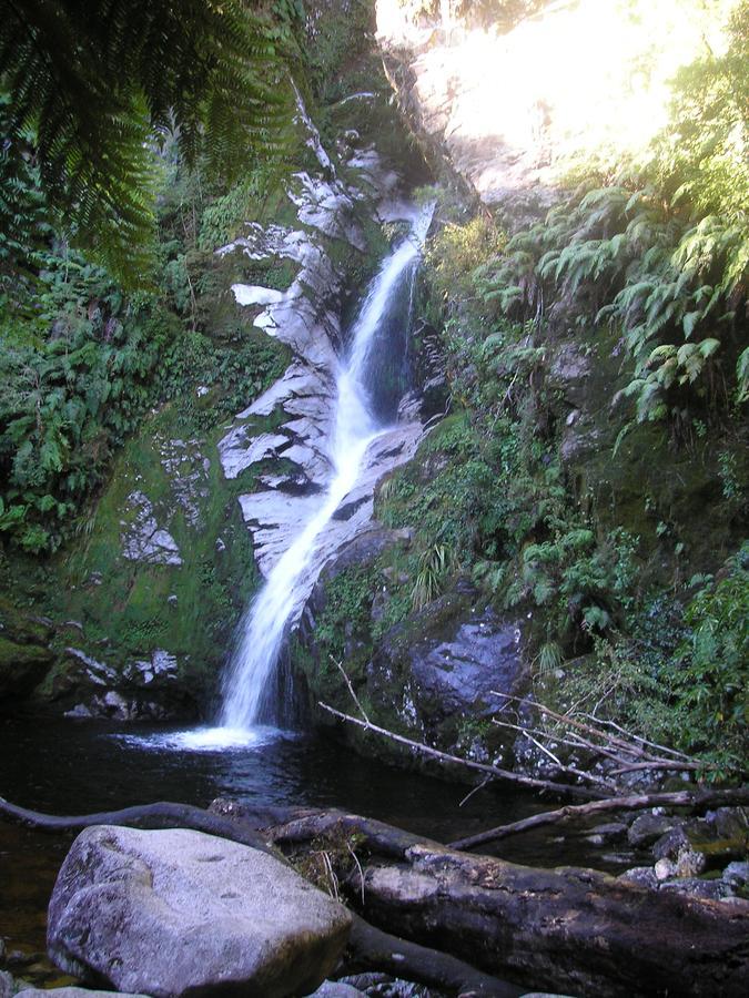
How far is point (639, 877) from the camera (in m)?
4.580
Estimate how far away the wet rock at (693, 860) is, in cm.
451.6
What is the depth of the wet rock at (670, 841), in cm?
485.9
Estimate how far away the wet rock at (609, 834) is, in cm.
561.5
